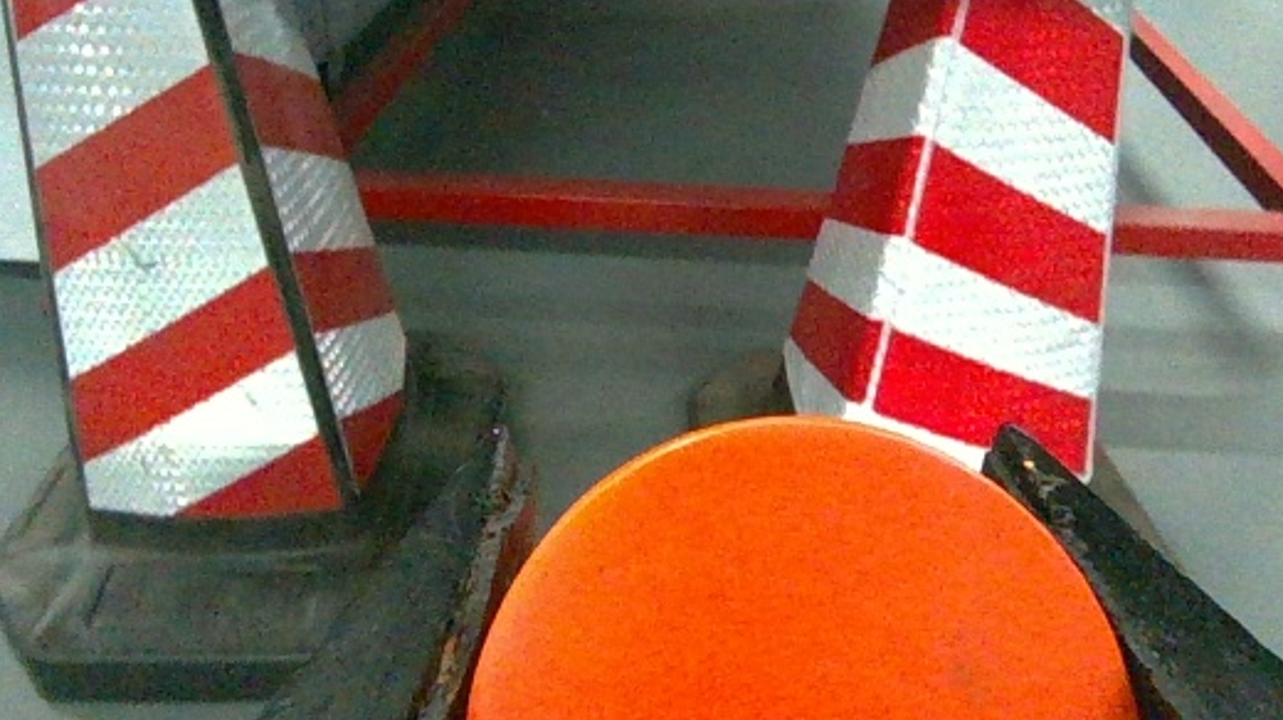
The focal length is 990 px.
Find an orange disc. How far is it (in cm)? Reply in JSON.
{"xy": [793, 612], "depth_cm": 6.6}
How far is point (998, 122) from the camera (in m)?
0.615
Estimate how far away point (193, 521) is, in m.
0.707
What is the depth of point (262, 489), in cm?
70.2
